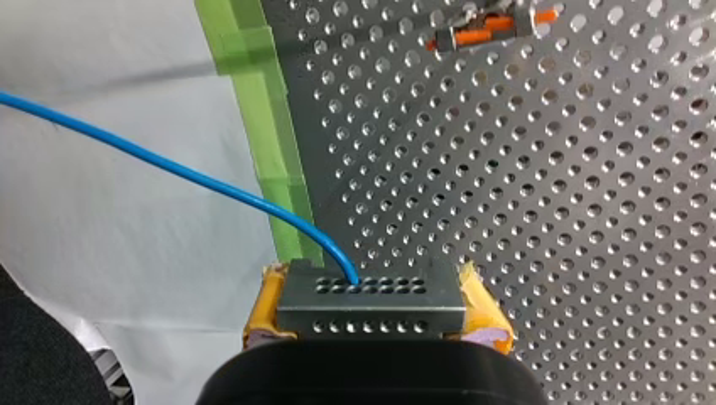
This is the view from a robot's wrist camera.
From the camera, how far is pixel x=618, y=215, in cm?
About 33.6 cm

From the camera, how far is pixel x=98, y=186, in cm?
About 46.9 cm

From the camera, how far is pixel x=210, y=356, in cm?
About 52.8 cm

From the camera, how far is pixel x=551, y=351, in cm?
About 40.1 cm

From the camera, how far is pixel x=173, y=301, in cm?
About 51.6 cm

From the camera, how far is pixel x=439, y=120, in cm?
About 34.3 cm

